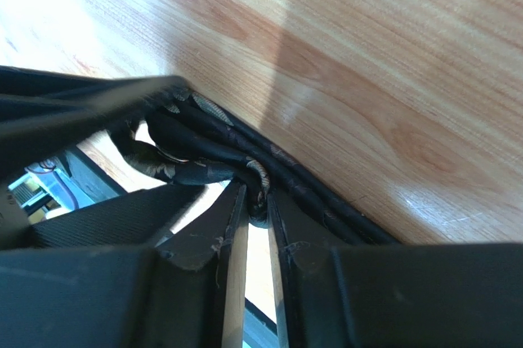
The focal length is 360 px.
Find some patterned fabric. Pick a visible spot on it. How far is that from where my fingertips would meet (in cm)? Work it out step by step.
Where the fingertips would meet: pixel (262, 186), depth: about 14.9 cm
Patterned fabric: pixel (197, 132), depth: about 15.3 cm
Forward = object depth - fingertip depth = 15.3 - 14.9 = 0.4 cm
Right of the fingertips: about -2.7 cm
Down from the fingertips: about -2.2 cm
Distance = sqrt(forward^2 + right^2 + down^2) = sqrt(0.4^2 + (-2.7)^2 + (-2.2)^2) = 3.5 cm
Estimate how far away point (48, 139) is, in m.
0.106
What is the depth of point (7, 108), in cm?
11.7
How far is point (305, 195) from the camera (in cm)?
13.5
